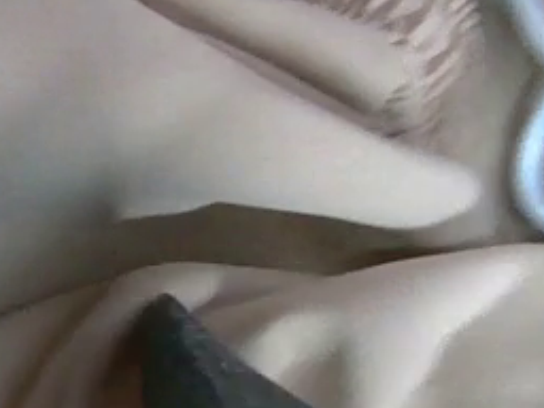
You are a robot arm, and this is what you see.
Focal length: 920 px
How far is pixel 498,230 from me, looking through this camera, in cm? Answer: Estimated at 21.5 cm.
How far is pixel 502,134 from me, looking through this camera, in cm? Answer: Estimated at 21.3 cm.
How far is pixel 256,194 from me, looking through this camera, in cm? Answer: Estimated at 14.1 cm.
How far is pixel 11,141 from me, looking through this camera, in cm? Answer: Estimated at 12.5 cm.
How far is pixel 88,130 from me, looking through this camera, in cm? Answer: Estimated at 12.9 cm.
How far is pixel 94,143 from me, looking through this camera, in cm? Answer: Estimated at 12.9 cm.
